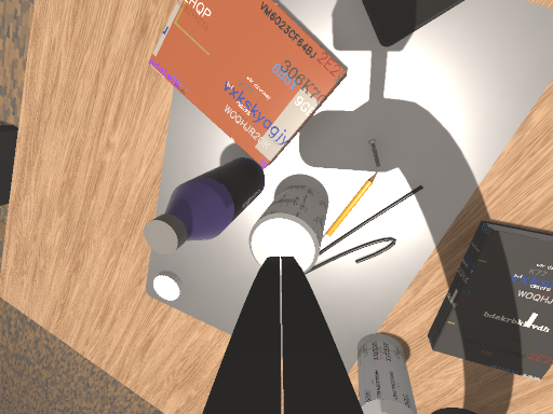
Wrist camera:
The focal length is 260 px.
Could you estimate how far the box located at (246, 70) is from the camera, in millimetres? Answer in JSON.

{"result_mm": 282}

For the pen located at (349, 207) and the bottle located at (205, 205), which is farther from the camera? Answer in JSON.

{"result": "pen"}

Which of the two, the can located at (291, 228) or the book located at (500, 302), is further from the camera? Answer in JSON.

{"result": "book"}

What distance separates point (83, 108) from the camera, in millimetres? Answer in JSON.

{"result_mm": 397}

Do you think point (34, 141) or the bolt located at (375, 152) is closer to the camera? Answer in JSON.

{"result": "bolt located at (375, 152)"}

